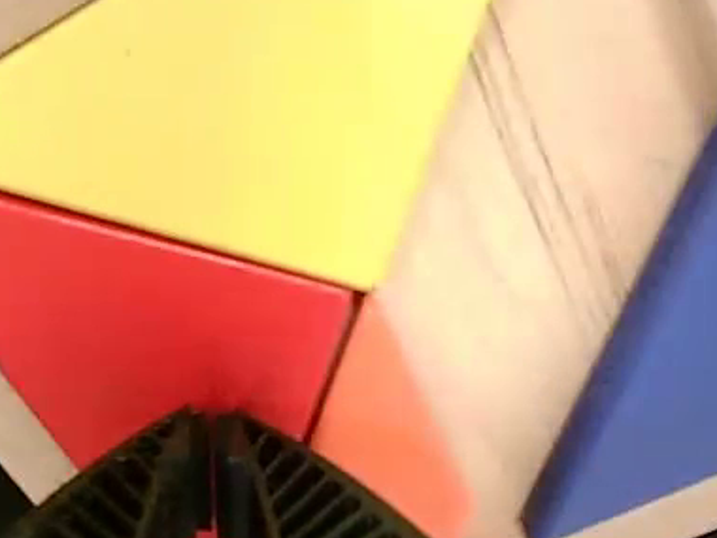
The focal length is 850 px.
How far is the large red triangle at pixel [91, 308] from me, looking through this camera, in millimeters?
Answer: 112 millimeters
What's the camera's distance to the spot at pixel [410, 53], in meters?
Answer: 0.103 meters
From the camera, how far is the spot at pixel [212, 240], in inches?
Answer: 4.3 inches
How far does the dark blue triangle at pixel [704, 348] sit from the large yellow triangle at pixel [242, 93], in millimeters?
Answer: 71 millimeters
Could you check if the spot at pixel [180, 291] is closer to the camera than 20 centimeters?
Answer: yes
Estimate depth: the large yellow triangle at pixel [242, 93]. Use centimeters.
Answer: 10.3 centimeters
